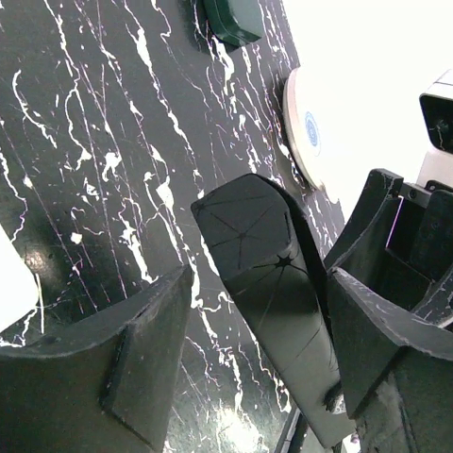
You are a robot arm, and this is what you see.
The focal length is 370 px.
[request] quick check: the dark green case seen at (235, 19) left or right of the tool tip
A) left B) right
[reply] A
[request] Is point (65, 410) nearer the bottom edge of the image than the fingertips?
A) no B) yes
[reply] B
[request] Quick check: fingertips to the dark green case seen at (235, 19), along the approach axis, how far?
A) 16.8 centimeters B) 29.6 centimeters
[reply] B
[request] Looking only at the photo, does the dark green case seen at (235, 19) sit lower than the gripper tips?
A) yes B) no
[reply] B
